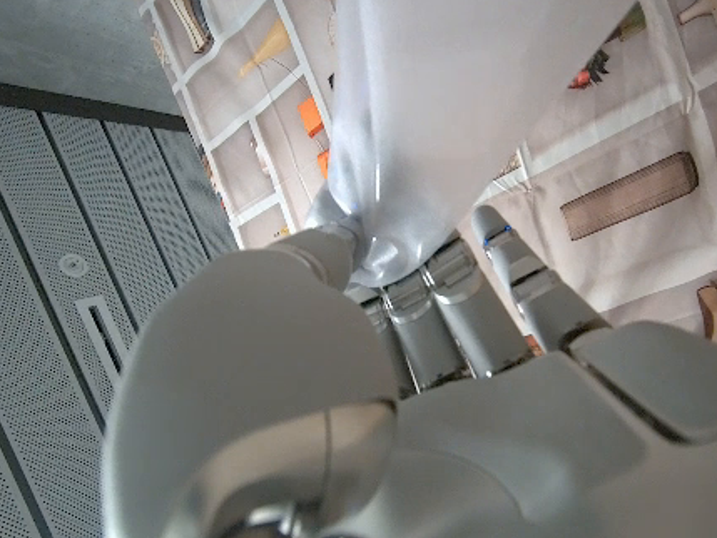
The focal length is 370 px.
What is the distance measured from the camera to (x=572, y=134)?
0.52m

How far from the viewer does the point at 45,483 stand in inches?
38.63

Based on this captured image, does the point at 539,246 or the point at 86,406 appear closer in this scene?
the point at 539,246

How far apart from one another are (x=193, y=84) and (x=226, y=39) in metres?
0.13

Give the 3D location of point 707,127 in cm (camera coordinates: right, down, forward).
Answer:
(43.9, -16.2, 44.5)

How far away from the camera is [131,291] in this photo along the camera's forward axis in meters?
1.34

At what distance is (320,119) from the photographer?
0.73 meters

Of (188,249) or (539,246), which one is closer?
(539,246)

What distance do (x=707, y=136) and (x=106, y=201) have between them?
5.414 feet

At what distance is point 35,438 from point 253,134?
36.35 inches

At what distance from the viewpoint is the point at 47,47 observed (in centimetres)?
127.3

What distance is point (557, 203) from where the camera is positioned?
53.6 cm

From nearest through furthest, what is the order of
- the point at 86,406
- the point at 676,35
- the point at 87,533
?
the point at 676,35
the point at 87,533
the point at 86,406

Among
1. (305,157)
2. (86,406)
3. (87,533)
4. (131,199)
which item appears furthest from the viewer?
(131,199)

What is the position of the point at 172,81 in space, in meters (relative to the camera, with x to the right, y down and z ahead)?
(-0.430, -0.403, 0.927)

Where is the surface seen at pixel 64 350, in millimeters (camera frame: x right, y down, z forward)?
(-847, 219, 1132)

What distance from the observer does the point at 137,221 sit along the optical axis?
147.3cm

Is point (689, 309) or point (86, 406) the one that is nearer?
point (689, 309)

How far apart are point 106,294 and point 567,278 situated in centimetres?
135.7

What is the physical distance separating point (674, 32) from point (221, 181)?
2.721 ft

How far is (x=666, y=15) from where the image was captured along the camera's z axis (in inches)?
17.92

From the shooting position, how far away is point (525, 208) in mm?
559

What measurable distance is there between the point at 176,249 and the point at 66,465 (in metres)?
0.76
